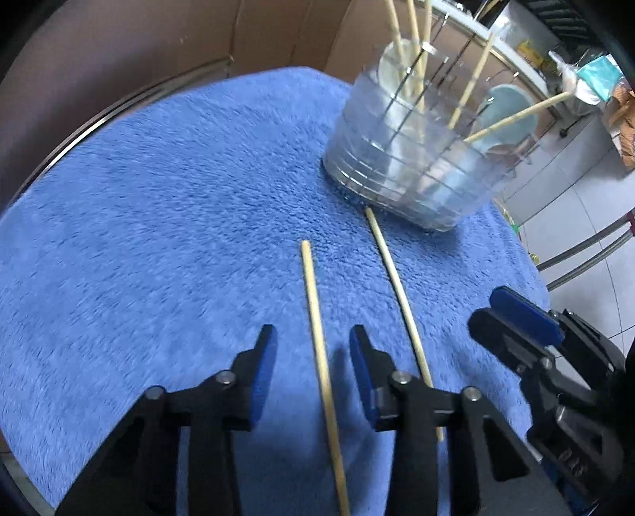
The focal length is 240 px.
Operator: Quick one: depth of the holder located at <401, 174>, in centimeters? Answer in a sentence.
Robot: The estimated depth of the holder located at <401, 174> from the camera is 15.9 cm.
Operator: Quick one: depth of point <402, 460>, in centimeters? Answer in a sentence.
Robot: The estimated depth of point <402, 460> from the camera is 4.5 cm.
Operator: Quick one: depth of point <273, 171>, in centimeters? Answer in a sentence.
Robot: The estimated depth of point <273, 171> from the camera is 18.3 cm.
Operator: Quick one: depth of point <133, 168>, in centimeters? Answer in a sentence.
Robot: The estimated depth of point <133, 168> from the camera is 14.4 cm.
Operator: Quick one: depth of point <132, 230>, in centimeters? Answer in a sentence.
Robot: The estimated depth of point <132, 230> from the camera is 12.7 cm.
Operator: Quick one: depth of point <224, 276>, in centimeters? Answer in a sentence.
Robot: The estimated depth of point <224, 276> from the camera is 13.7 cm.
